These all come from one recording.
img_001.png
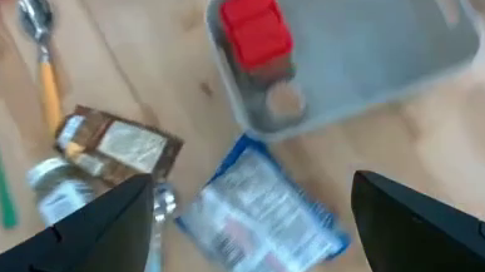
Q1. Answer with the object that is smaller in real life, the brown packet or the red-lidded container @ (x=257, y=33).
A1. the red-lidded container

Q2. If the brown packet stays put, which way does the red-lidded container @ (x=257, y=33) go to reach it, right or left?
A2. left

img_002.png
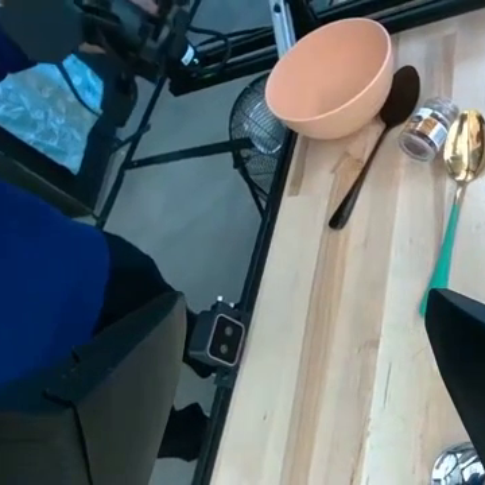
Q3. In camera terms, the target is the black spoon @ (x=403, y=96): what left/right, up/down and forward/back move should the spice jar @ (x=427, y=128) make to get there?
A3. 0.3 centimeters left / 5.3 centimeters up / 6.7 centimeters forward

